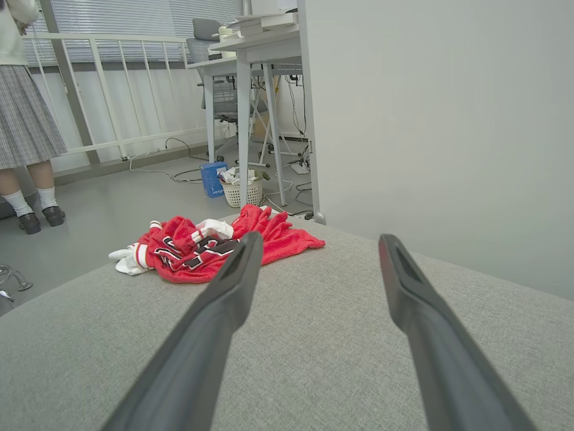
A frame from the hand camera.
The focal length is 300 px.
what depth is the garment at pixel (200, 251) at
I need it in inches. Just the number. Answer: 16.1
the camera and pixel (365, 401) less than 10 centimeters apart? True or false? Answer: false
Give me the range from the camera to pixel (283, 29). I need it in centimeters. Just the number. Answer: 84.2
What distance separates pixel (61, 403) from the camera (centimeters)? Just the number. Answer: 27.1
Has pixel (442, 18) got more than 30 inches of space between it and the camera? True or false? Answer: false
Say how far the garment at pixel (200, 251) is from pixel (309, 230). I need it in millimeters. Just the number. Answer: 200
